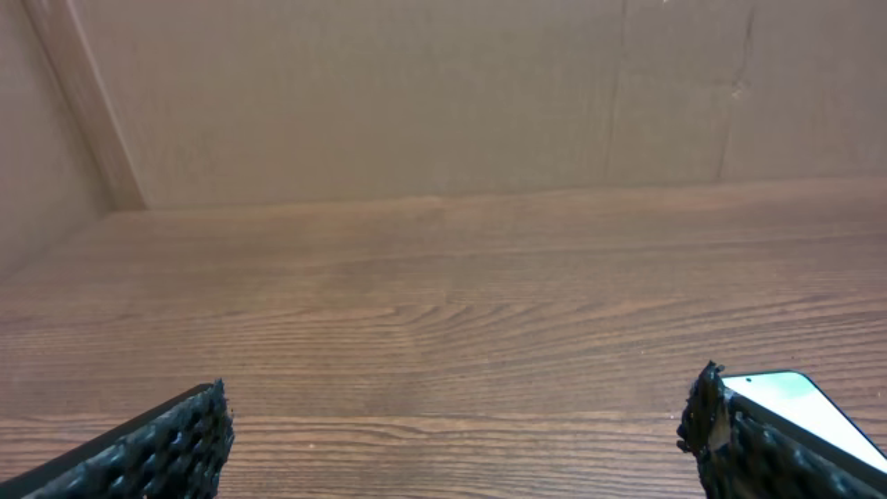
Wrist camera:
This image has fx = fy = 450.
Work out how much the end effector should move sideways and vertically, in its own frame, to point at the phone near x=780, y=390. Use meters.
0.215 right / 0.134 down

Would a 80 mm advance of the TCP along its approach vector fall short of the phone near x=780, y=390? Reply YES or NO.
YES

